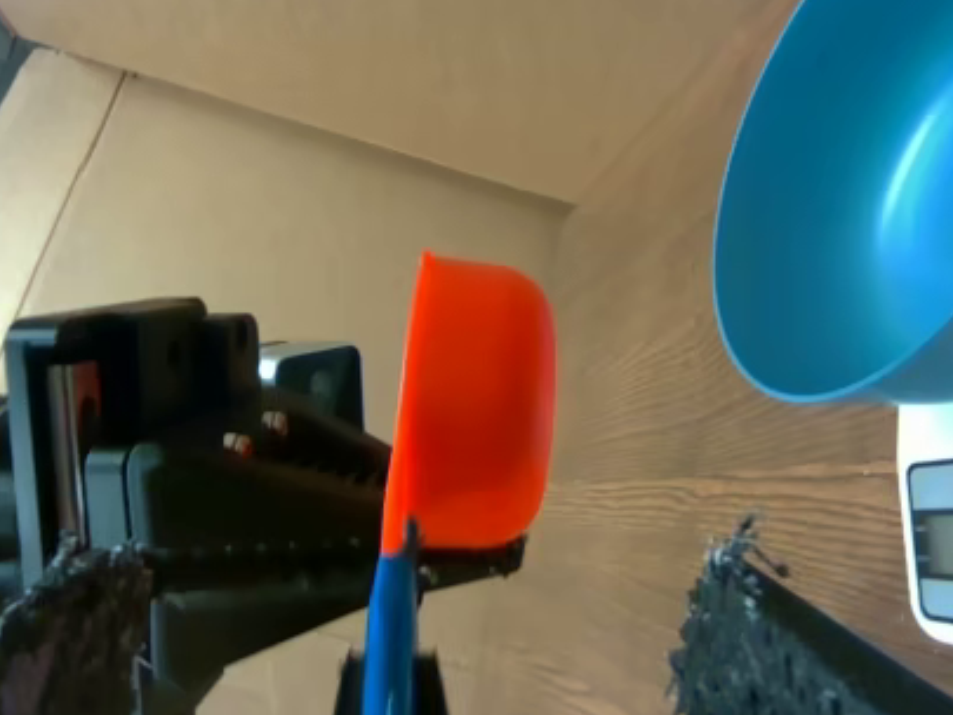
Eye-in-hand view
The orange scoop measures 1 inch across.
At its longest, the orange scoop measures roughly 2 inches.
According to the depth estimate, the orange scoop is 5 inches from the camera.
